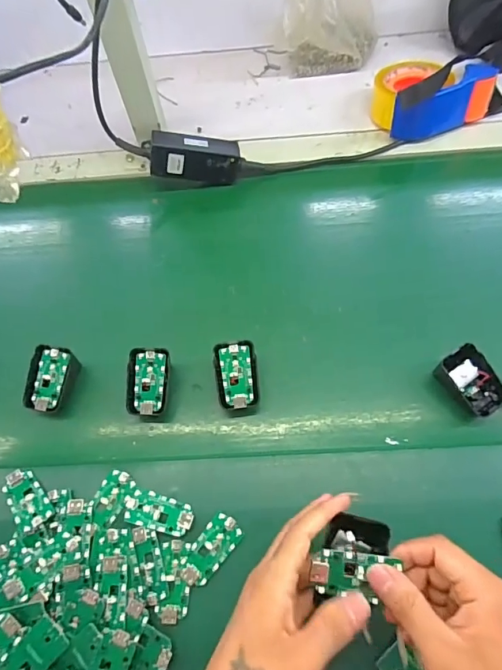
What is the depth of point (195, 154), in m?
0.56
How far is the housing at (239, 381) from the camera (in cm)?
45.0
